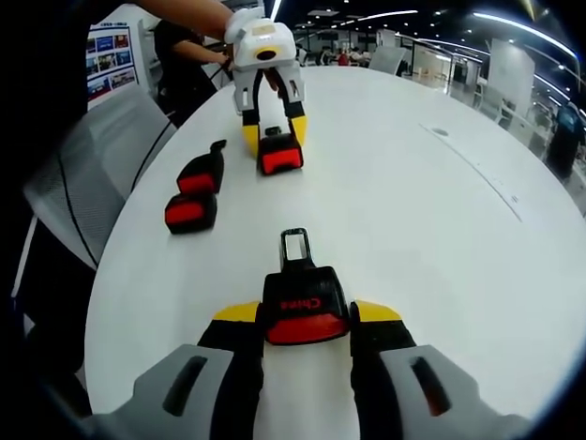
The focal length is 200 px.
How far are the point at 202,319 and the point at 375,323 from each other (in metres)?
0.13

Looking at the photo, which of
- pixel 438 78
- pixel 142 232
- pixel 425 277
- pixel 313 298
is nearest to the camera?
pixel 313 298

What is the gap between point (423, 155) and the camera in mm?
270

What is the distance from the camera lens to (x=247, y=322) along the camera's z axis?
0.08m

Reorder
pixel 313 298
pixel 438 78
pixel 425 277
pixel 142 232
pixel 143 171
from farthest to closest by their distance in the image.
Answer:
pixel 438 78, pixel 143 171, pixel 142 232, pixel 425 277, pixel 313 298

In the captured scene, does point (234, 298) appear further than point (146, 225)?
No

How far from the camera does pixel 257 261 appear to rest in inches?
6.64

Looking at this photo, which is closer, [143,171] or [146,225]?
[146,225]

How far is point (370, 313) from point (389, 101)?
25.41 inches

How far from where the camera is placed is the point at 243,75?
0.679ft

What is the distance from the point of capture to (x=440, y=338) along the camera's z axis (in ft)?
0.33

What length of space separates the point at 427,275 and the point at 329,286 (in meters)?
0.10

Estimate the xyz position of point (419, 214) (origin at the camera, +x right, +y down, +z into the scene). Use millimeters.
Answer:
(139, -6, 186)

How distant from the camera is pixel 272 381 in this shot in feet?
0.33

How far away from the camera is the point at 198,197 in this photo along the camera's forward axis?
18.7cm

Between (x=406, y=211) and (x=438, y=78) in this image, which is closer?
(x=406, y=211)

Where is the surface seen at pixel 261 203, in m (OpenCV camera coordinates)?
(-0.035, -0.019, 0.218)

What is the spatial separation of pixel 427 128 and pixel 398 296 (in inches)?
17.13

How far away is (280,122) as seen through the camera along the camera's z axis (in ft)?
1.28

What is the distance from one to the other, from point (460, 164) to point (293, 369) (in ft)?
1.28

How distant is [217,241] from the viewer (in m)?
0.19

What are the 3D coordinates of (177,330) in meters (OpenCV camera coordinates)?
(-0.097, 0.092, 0.125)

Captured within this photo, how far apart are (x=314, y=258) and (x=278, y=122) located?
33.4cm
